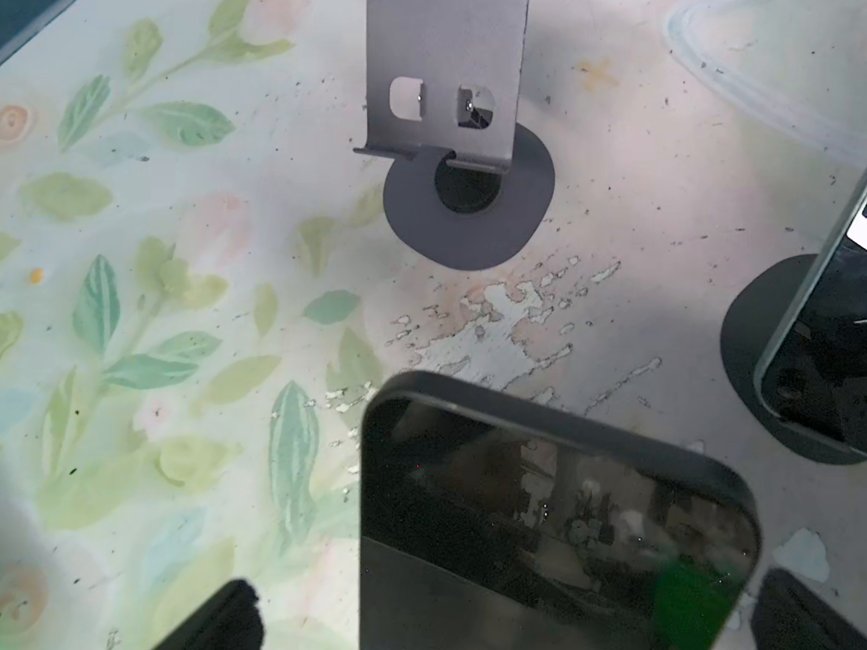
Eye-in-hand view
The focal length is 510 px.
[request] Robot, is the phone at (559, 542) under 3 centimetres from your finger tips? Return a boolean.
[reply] true
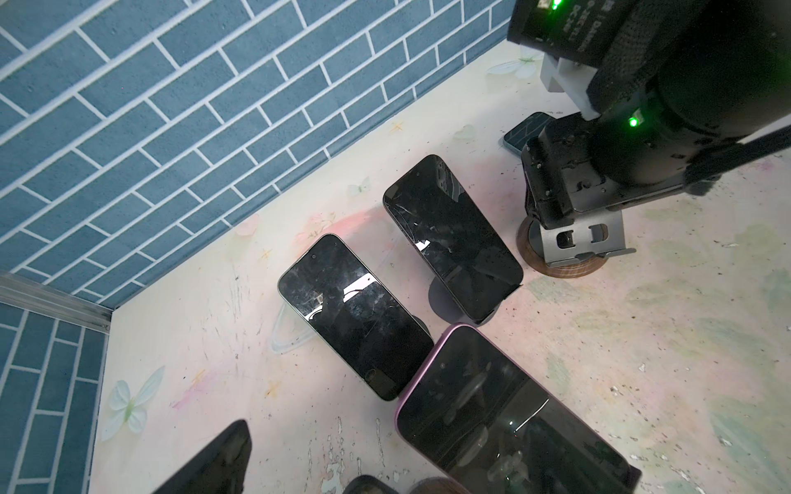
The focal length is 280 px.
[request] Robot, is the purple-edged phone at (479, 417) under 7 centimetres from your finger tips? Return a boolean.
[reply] false
